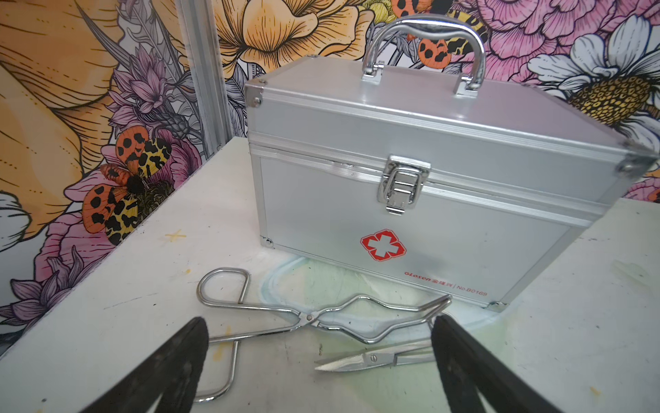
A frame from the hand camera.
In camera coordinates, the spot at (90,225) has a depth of 0.271 metres.
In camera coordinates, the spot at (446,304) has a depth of 0.203 metres.
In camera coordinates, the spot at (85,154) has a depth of 0.257 metres.
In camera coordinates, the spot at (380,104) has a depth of 0.154 metres.
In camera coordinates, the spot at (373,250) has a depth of 0.216 metres.
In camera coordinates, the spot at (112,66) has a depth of 0.273 metres.
